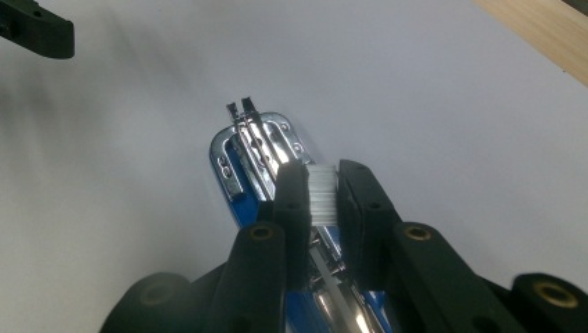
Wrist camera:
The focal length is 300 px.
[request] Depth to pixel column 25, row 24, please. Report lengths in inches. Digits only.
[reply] 5.0
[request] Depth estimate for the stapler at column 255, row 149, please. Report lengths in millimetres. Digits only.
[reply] 173
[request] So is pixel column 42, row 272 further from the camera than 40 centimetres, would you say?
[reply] no
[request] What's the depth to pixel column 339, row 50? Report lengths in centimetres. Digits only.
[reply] 24.1
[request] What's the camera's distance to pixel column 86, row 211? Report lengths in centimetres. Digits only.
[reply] 18.5
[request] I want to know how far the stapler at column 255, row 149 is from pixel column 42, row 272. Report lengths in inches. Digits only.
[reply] 5.5
